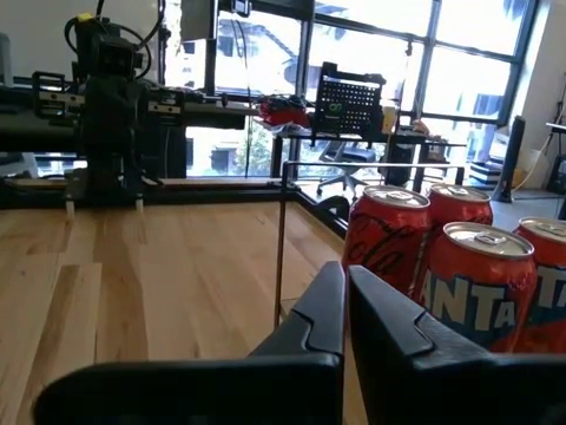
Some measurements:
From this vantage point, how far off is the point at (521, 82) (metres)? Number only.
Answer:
4.495
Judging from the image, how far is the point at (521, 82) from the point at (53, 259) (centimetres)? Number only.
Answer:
542.0
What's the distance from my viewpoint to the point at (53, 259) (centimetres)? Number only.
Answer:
51.0
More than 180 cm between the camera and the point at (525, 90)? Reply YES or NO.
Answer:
YES
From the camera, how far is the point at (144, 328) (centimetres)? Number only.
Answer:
39.2
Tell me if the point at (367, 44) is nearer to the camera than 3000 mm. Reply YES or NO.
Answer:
NO
